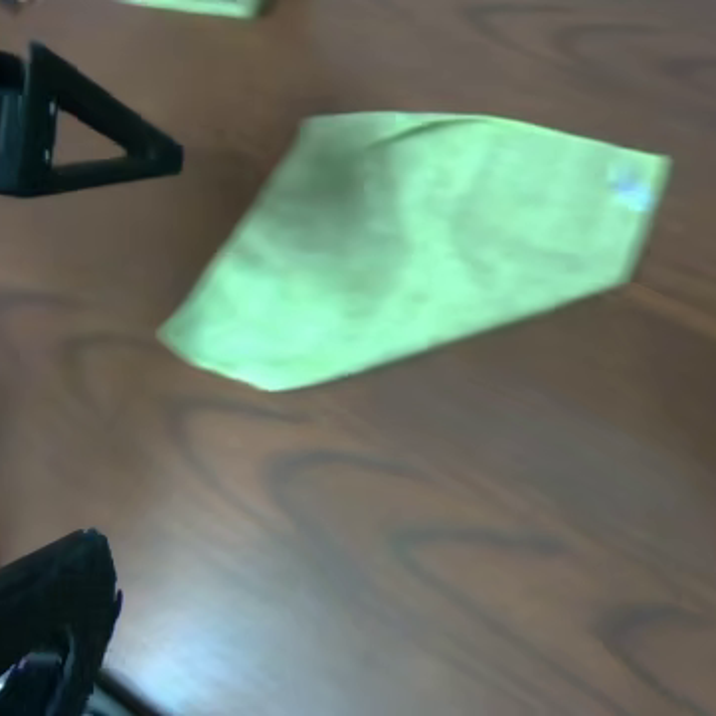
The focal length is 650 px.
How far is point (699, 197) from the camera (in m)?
0.509
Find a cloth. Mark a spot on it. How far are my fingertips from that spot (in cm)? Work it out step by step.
Where the fingertips would meet: pixel (420, 591), depth ~ 9.5 cm
Cloth: pixel (434, 225), depth ~ 52.0 cm
Forward = object depth - fingertip depth = 52.0 - 9.5 = 42.5 cm
Right of the fingertips ~ 1.1 cm
Down from the fingertips ~ -13.9 cm
Total distance = sqrt(forward**2 + right**2 + down**2) = sqrt(42.5**2 + 1.1**2 + (-13.9)**2) = 44.7 cm
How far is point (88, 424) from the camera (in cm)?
48.3
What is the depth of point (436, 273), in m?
0.501
